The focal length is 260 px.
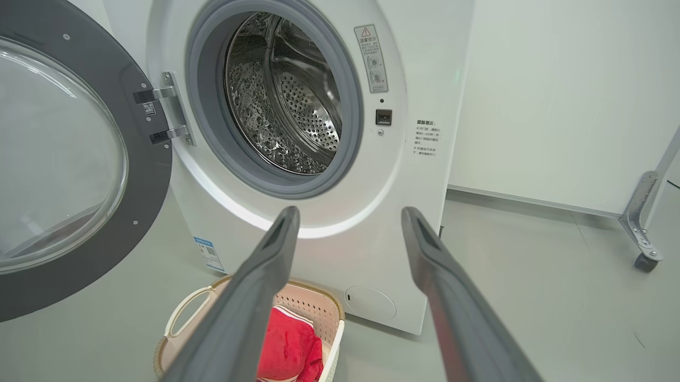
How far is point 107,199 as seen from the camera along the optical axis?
389 millimetres

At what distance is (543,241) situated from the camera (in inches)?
30.94

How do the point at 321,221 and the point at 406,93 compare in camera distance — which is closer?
the point at 406,93

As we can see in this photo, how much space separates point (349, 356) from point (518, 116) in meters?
0.771

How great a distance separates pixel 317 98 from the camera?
73.9 centimetres

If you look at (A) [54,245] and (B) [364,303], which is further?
(B) [364,303]

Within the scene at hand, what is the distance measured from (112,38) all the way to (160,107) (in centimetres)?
11.1

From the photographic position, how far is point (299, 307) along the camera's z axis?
20.44 inches

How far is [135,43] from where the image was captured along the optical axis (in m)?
0.418

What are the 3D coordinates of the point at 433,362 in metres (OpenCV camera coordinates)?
(0.182, 0.333, 0.495)

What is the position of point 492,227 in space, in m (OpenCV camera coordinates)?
(0.503, 0.125, 0.851)

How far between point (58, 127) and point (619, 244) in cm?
130.8

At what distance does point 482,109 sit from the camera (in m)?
0.774

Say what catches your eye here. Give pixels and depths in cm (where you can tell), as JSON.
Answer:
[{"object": "clothes", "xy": [289, 345], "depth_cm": 42.6}, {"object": "basket", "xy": [319, 308], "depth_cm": 50.0}, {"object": "white wall", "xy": [557, 95], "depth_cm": 68.0}, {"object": "caster", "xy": [642, 260]}]

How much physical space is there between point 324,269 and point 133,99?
43.4 cm

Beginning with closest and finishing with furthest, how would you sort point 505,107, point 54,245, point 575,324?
1. point 54,245
2. point 575,324
3. point 505,107

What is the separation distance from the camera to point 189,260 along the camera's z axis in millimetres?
766

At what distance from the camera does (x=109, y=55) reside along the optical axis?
0.362 metres
